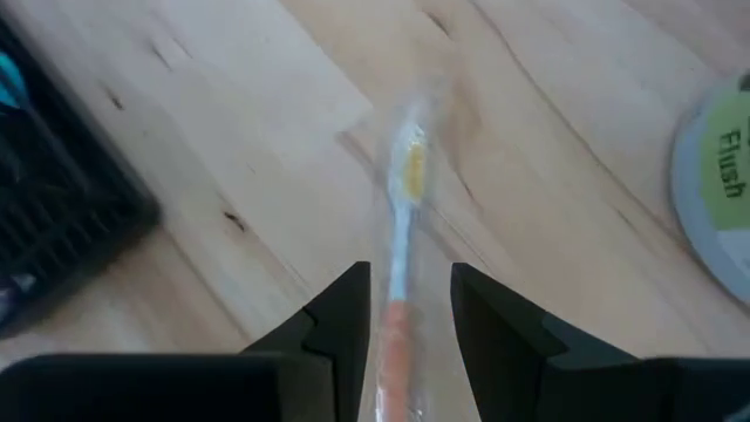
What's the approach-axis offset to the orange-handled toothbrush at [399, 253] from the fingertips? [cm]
3.6 centimetres
